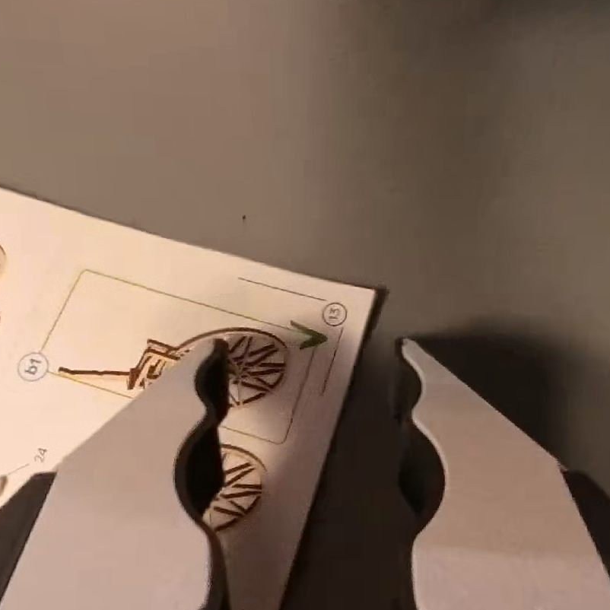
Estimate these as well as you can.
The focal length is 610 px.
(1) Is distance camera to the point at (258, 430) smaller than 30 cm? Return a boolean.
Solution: true
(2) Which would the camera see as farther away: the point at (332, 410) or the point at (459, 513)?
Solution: the point at (332, 410)
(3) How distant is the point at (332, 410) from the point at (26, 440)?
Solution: 7.5 cm
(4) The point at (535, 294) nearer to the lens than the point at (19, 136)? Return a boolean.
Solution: true
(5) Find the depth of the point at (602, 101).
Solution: 18.7 cm
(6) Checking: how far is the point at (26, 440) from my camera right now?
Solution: 14.7 cm
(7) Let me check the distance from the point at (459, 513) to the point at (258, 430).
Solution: 7.2 cm
